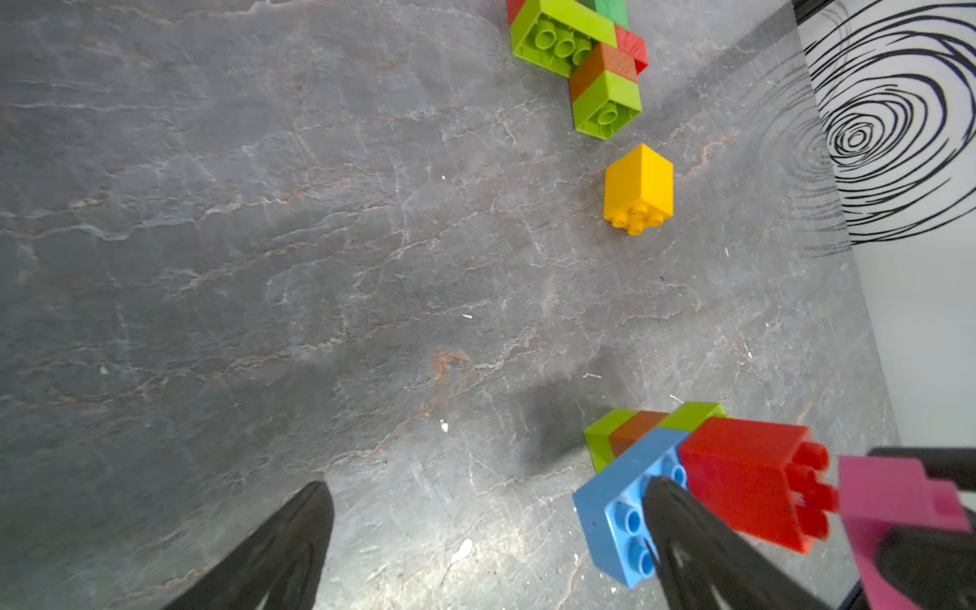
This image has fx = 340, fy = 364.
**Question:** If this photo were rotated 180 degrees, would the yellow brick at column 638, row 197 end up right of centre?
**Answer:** no

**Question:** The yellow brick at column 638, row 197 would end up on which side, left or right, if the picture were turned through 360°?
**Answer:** right

